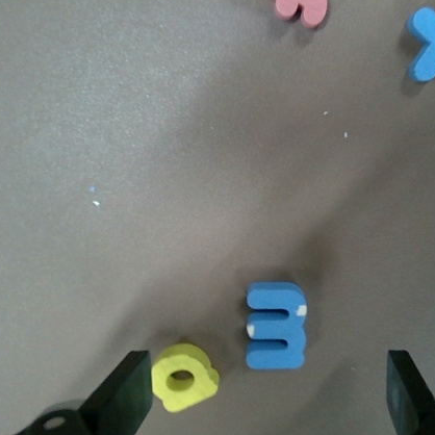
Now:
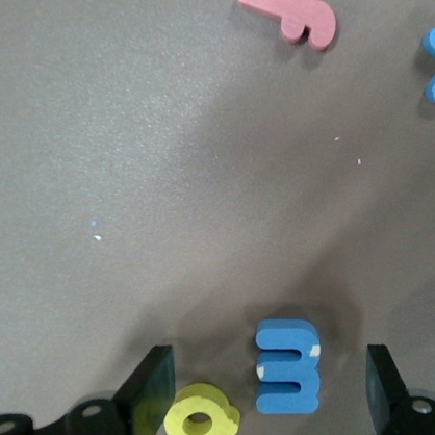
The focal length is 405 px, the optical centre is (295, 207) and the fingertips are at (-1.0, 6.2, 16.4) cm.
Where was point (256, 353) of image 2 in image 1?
[246, 313]
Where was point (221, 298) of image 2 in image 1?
[214, 261]
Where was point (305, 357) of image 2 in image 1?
[292, 316]
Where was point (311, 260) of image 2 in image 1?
[299, 227]
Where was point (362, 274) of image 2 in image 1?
[346, 240]
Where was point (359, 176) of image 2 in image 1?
[345, 148]
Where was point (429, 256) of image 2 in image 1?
[407, 224]
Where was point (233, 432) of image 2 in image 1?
[212, 391]
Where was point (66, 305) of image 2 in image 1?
[64, 268]
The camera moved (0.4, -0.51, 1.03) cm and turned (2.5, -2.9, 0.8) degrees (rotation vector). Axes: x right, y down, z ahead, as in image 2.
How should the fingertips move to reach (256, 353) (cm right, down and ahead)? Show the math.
In image 1: (246, 313)
Lens distortion: small
Corrected for the turn = (246, 313) rotated by (-2.5, 2.9, -0.8) degrees = (268, 332)
Shift in y = 332 - 353 = -21 px
Pixels from centre = 332 - 207 = 125 px
Depth = (focal length × move down - pixels from centre × move ahead) / shift = (405 × (-0.51) - 125 × 1.03) / (-21) = (-206.55 - 128.75) / (-21) = -335.3 / (-21) = 16.0 cm
Right of the camera = (x - centre x) × depth / focal length = (256 - 295) × 16.0 / 405 = -1.5 cm
Down from the camera = (y - centre y) × depth / focal length = (353 - 207) × 16.0 / 405 = 5.8 cm
Offset = (right, down, depth) - fingertips = (-1.5, 5.8, 16.0) - (-1.0, 6.2, 16.4) = (-0.5, -0.4, -0.4) cm
Between the fingers? yes
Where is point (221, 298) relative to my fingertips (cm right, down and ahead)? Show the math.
In image 1: (214, 261)
Lens distortion: small
Corrected for the turn = (214, 261) rotated by (-2.5, 2.9, -0.8) degrees = (236, 280)
Shift in y = 280 - 298 = -18 px
Pixels from centre = 280 - 207 = 73 px
Depth = (focal length × move down - pixels from centre × move ahead) / shift = (405 × (-0.51) - 73 × 1.03) / (-18) = (-206.55 - 75.19) / (-18) = -281.74 / (-18) = 15.7 cm
Right of the camera = (x - centre x) × depth / focal length = (221 - 295) × 15.7 / 405 = -2.9 cm
Down from the camera = (y - centre y) × depth / focal length = (298 - 207) × 15.7 / 405 = 3.5 cm
Offset = (right, down, depth) - fingertips = (-2.9, 3.5, 15.7) - (-1.0, 6.2, 16.4) = (-1.9, -2.7, -0.7) cm
Between the fingers? no
